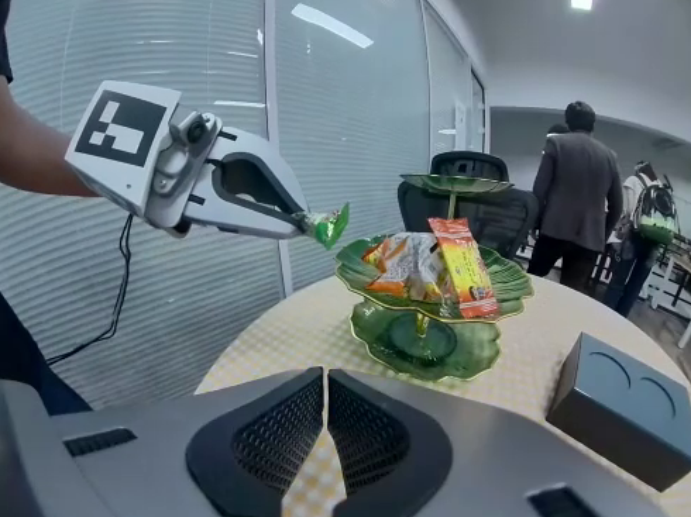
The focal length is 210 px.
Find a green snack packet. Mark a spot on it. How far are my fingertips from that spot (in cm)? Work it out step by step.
Where the fingertips would meet: pixel (314, 365), depth ≈ 10.7 cm
Green snack packet: pixel (326, 228), depth ≈ 13.6 cm
Forward = object depth - fingertip depth = 13.6 - 10.7 = 2.9 cm
Right of the fingertips ≈ 0.6 cm
Down from the fingertips ≈ -7.7 cm
Total distance = √(forward² + right² + down²) = √(2.9² + 0.6² + (-7.7)²) = 8.2 cm
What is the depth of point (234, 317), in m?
0.657
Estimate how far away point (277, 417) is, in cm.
6.4
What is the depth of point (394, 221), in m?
1.123
